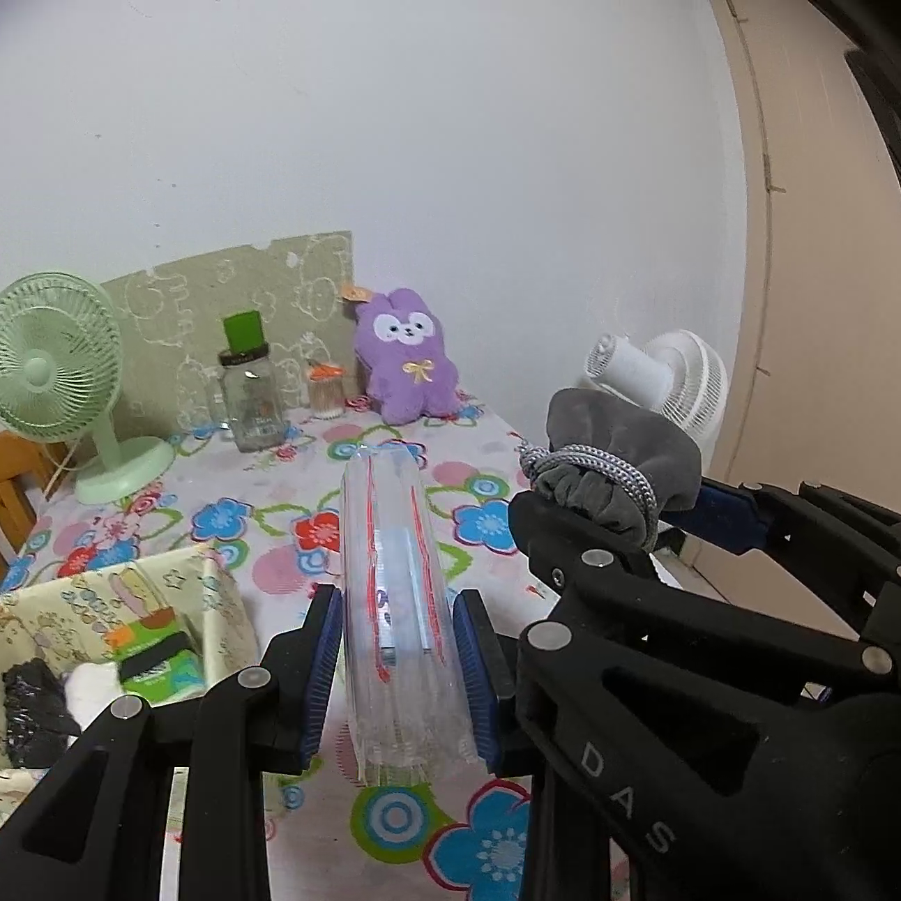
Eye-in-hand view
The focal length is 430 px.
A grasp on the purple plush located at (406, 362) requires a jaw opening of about 0.12 m.
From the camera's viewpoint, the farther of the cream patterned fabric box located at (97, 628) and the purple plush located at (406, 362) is the purple plush.
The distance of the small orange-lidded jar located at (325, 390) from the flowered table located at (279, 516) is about 0.25 m.
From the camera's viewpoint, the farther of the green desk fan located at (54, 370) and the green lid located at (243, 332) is the green lid.
